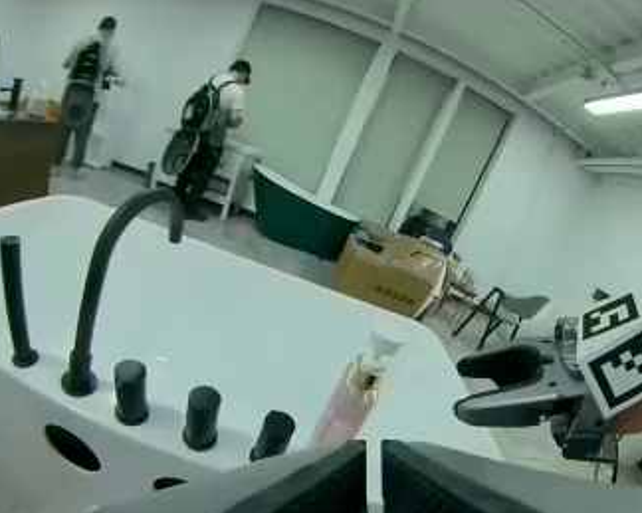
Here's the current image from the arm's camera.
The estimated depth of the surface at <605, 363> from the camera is 15.2 centimeters.
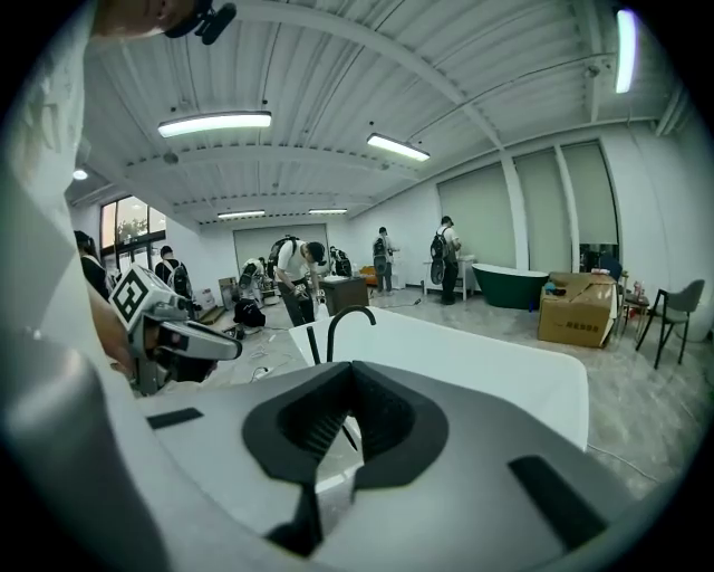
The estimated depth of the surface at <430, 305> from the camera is 307.3 centimeters.
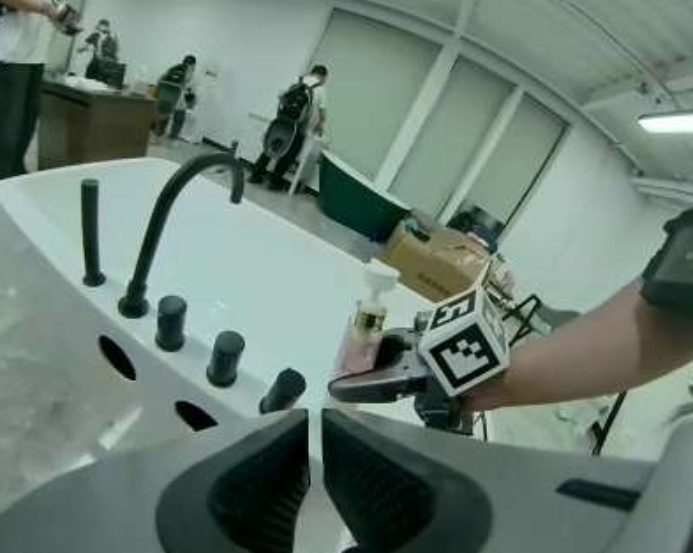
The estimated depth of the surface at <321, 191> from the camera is 318.5 centimeters.
